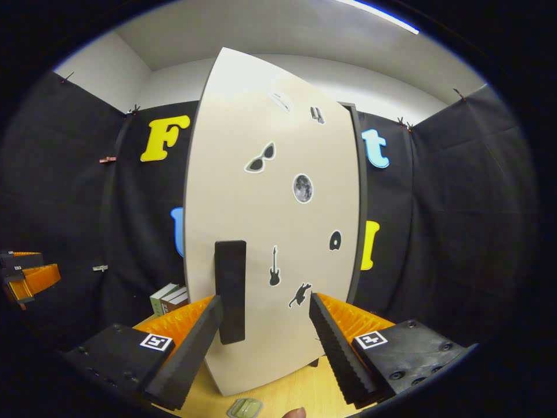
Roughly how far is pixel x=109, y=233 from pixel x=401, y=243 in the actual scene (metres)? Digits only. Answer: 1.672
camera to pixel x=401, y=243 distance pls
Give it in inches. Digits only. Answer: 37.2
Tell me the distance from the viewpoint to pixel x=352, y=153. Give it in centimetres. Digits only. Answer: 39.3
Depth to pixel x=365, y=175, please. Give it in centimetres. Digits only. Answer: 40.4
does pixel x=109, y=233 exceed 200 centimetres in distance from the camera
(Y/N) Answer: N.
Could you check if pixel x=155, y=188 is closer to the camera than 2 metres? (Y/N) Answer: Y.
